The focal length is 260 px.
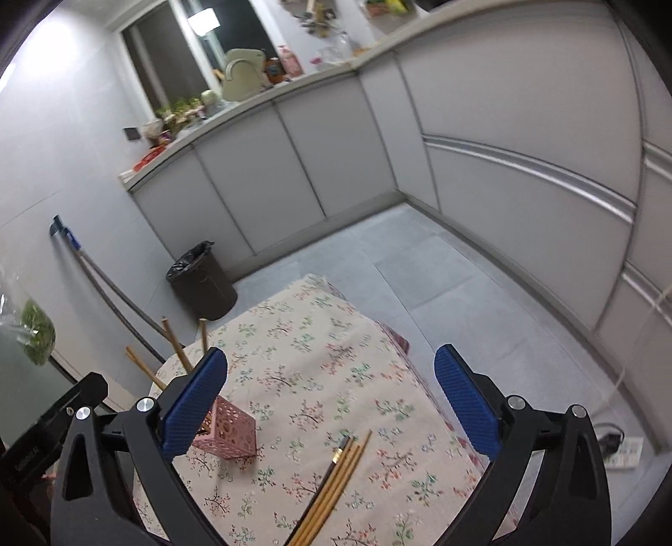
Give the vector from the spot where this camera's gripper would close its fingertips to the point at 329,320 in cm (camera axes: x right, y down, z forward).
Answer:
(-0.6, 4.4, 35.3)

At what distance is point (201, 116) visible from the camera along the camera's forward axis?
128.9 cm

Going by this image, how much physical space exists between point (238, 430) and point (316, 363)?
0.169 metres

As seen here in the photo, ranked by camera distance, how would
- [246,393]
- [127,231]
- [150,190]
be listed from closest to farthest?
[246,393], [127,231], [150,190]

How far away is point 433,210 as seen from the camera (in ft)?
3.348

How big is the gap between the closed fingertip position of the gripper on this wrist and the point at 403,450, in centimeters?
23.4

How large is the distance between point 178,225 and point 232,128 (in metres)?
0.536

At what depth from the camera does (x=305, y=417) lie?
1.126 ft

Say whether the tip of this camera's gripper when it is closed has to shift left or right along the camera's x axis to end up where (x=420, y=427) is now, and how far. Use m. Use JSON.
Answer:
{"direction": "right", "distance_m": 0.110}

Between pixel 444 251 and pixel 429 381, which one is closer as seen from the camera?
pixel 429 381

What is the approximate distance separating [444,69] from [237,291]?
1280 millimetres

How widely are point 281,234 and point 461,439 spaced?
1184 mm

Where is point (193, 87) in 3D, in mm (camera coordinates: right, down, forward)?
(-945, -1303, 1224)

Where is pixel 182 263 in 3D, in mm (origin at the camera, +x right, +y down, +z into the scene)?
(-736, -70, 1127)

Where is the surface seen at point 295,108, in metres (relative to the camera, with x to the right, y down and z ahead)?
(-0.159, -0.743, 0.960)

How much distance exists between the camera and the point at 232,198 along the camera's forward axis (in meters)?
1.111

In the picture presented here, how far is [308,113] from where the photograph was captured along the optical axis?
38.64 inches

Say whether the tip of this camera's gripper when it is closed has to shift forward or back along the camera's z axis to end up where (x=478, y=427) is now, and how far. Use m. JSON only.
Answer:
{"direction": "back", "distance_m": 0.063}

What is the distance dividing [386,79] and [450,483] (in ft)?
3.643

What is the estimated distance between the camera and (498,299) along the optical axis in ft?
2.147

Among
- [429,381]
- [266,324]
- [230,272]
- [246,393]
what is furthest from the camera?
[230,272]

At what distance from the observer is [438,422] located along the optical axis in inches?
10.40

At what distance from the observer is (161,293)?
3.214 ft

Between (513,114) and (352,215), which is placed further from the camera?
(352,215)

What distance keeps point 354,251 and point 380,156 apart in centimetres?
49.7

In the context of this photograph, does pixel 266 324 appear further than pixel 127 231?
No

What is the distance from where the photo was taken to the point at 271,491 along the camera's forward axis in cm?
26.0
